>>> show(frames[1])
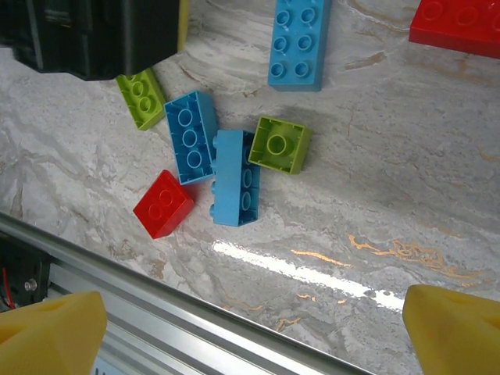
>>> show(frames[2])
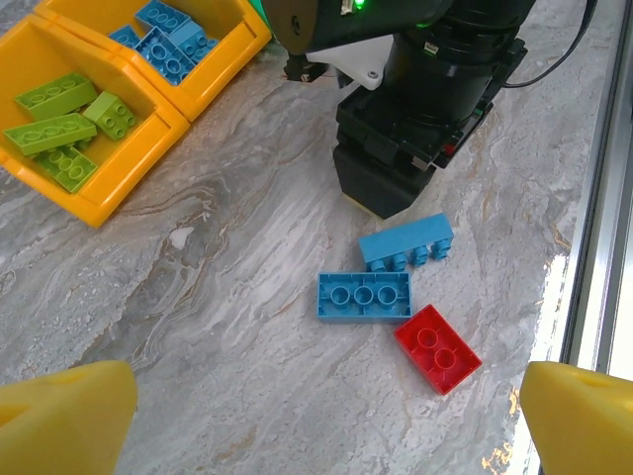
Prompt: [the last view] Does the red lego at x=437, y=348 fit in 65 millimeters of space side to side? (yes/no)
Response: yes

